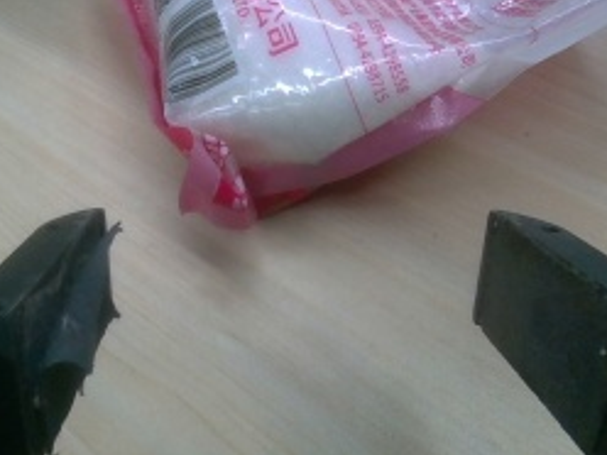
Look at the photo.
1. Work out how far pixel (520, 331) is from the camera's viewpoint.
9.1cm.
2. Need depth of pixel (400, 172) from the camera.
17.3cm.
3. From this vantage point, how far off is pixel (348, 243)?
15.9cm.
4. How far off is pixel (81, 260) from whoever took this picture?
8.2cm.
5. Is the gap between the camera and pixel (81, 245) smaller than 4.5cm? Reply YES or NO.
NO.
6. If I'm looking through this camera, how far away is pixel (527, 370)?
9.0cm.
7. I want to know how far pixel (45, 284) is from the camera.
7.0cm.
